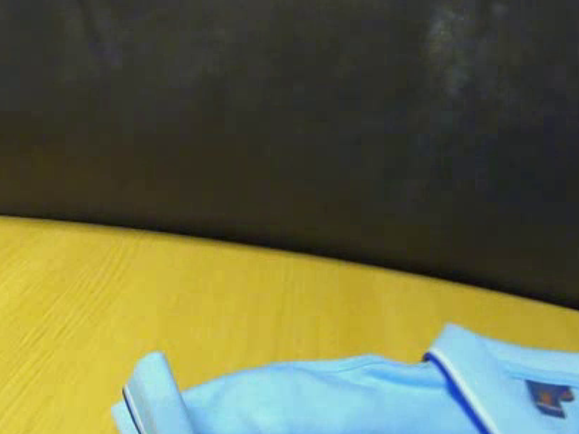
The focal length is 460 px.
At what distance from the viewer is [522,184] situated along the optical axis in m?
0.294

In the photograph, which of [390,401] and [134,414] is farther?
[390,401]

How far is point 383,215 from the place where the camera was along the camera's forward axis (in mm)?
313

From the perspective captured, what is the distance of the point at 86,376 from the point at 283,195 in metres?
0.182

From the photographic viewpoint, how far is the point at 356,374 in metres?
0.210

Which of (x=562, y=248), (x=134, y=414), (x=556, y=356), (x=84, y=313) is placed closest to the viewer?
(x=134, y=414)

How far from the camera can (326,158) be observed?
29.3cm

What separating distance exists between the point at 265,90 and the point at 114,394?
0.211m

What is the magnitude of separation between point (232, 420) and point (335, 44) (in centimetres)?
23.6

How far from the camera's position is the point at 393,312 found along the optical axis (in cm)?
27.8

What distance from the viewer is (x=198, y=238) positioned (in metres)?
0.329

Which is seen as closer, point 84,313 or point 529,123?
point 84,313

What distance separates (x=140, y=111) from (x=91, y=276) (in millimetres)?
124

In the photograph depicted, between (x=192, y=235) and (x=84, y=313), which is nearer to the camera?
(x=84, y=313)

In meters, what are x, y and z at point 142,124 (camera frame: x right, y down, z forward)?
(-0.090, -0.071, 0.279)

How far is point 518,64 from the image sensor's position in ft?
0.830

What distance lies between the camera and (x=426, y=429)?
187mm

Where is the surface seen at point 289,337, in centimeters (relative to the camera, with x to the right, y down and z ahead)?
(0.1, 7.3, 23.5)

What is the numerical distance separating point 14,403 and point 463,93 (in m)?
0.315

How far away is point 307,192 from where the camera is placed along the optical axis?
306mm

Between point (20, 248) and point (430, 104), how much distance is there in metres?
0.298

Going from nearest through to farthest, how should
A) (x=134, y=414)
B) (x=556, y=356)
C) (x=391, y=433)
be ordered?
(x=134, y=414)
(x=391, y=433)
(x=556, y=356)

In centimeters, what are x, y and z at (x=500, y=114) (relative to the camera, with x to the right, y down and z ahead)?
(13.8, -8.4, 27.1)
